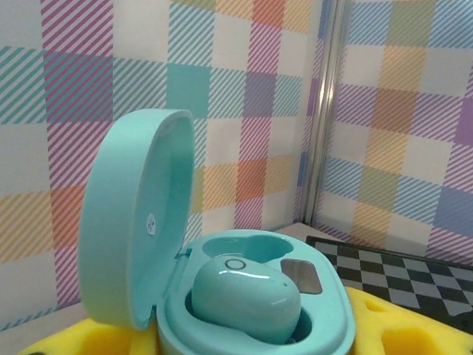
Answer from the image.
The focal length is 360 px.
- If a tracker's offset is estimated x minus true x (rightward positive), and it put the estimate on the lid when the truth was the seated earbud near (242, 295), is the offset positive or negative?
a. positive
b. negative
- b. negative
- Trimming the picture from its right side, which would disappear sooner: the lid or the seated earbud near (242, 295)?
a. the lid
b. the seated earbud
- b. the seated earbud
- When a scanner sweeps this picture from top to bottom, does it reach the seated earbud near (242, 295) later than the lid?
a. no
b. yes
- b. yes
